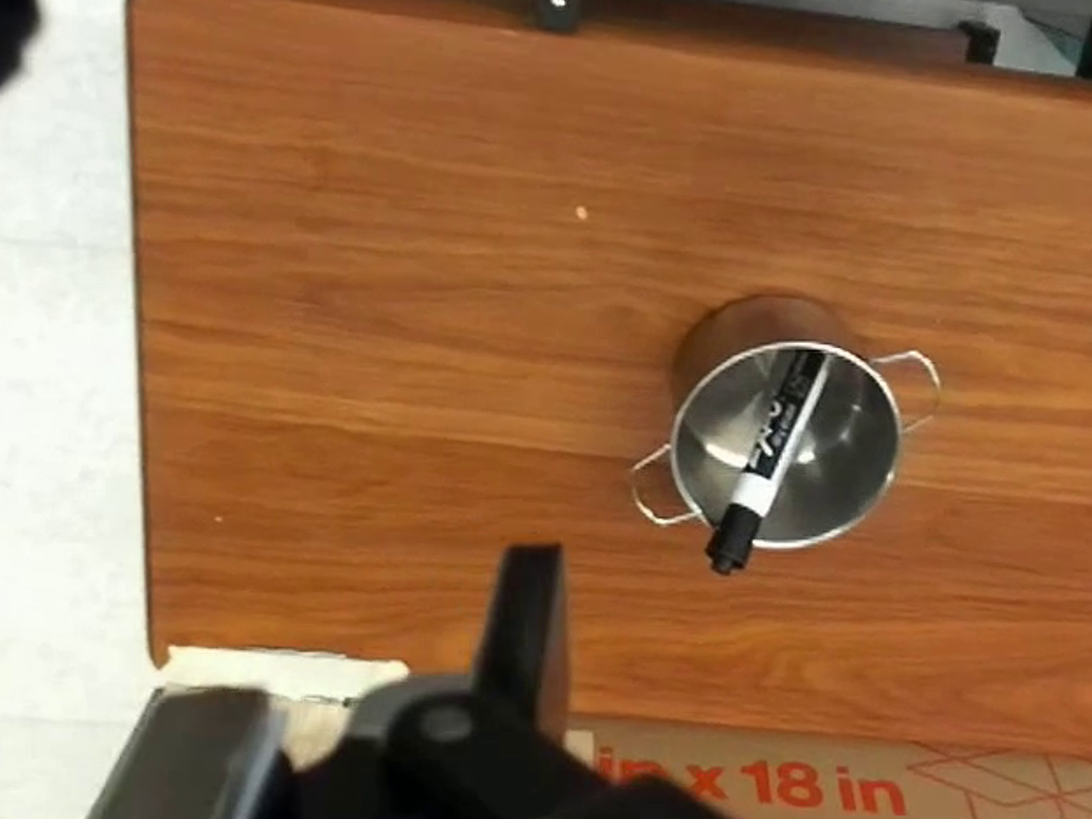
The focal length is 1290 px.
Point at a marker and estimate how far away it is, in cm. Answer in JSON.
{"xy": [793, 403], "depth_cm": 57.1}
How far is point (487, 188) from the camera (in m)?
0.553
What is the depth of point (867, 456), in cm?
58.4
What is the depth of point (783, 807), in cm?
61.3
